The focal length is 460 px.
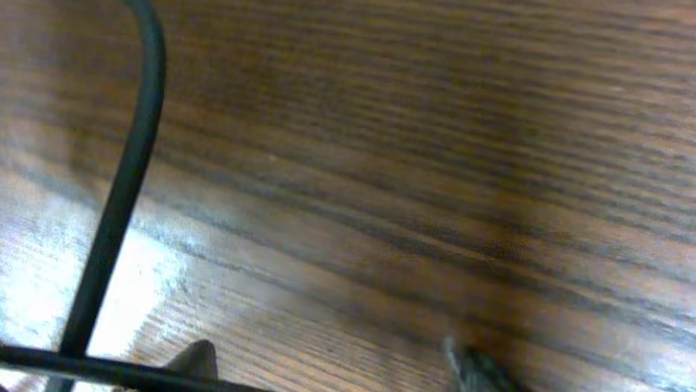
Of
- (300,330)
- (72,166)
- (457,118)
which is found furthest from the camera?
(72,166)

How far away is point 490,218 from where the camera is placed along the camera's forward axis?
0.300 ft

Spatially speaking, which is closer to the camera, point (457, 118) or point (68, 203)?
point (457, 118)

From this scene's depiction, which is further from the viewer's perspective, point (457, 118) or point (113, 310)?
point (113, 310)

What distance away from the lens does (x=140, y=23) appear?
11.5cm

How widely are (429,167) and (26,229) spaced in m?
0.129

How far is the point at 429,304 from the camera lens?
99 millimetres

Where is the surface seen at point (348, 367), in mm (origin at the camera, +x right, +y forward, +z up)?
(0, 108, -40)

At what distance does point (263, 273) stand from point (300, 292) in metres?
0.011

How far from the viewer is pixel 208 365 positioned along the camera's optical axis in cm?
8.8

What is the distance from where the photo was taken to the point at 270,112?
10.6cm

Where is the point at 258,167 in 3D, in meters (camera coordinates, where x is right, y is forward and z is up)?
(-0.021, 0.109, 0.007)

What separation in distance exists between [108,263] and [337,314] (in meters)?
0.072

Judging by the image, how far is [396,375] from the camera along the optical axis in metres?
0.104

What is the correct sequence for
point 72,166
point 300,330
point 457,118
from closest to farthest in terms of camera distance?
1. point 457,118
2. point 300,330
3. point 72,166

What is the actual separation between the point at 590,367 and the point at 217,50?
0.345 ft

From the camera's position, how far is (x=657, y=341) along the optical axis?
0.276ft

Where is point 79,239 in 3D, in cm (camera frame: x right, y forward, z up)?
(-8.0, 13.4, -1.3)

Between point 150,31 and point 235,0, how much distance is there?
0.026 meters

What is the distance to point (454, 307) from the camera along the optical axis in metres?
0.097

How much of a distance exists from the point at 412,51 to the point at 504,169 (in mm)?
30

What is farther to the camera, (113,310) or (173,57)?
(113,310)

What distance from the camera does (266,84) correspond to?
0.105 metres
